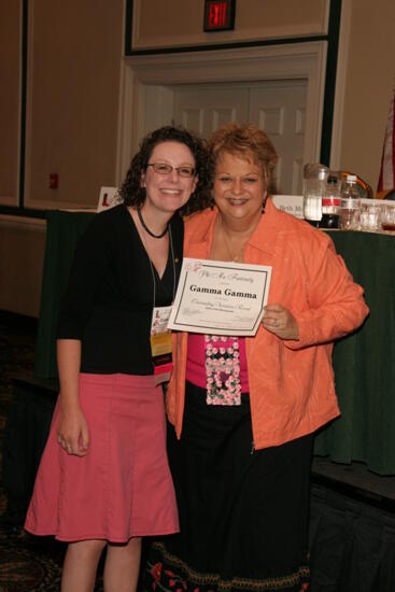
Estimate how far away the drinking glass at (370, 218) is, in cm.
265.8
